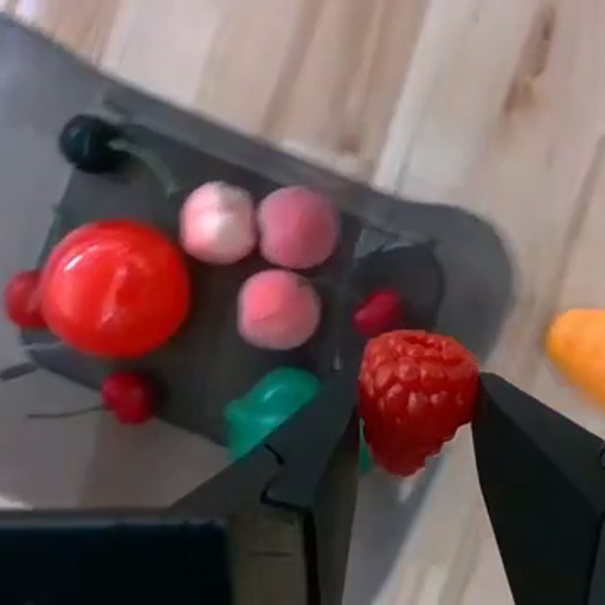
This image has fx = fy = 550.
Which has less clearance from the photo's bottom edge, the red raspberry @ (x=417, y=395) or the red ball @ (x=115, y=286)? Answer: the red raspberry
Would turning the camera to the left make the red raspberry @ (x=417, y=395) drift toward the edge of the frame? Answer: yes
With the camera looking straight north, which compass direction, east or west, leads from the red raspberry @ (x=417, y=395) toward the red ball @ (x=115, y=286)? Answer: west
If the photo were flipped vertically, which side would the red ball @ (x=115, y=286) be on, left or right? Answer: left
